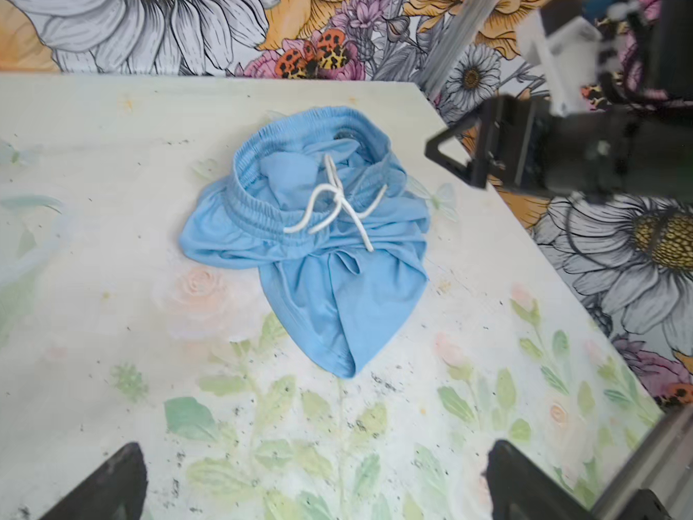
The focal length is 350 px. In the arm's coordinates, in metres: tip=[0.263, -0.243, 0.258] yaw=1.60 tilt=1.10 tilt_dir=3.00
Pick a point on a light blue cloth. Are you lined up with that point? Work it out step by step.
Light blue cloth: at (342, 293)
Spot straight below the gripper: (222, 505)
Gap right in the picture ≈ 0.110 m
Gap up in the picture ≈ 0.201 m
Picture right, in the arm's axes = (cos(yaw), sin(yaw)) = (cos(1.60), sin(1.60)) = (-0.029, 1.000)
Picture up, in the arm's axes = (-sin(yaw), cos(yaw)) = (-1.000, -0.029)
Move = gap right * picture right + gap up * picture up = 0.110 * (-0.029, 1.000) + 0.201 * (-1.000, -0.029) = (-0.204, 0.104) m
Goal = tip + move = (0.263, -0.243) + (-0.204, 0.104) = (0.059, -0.139) m
Distance to move = sqrt((-0.204)^2 + 0.104^2) = 0.229 m
Lined up (within 0.02 m)? 0.229 >= 0.02, so no
